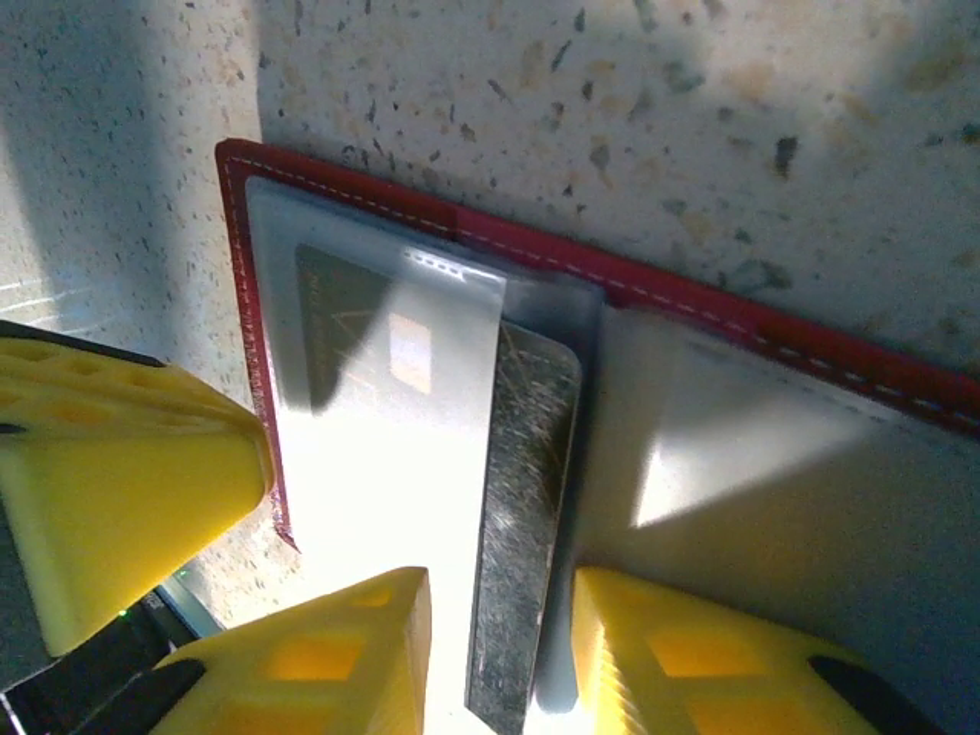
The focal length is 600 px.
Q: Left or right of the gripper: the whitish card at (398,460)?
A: Left
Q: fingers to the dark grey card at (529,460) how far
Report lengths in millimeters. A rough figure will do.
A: 26 mm
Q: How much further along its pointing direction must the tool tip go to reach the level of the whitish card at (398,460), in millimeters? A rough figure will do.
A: 19 mm
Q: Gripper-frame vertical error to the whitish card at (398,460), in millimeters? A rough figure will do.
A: Up: 13 mm
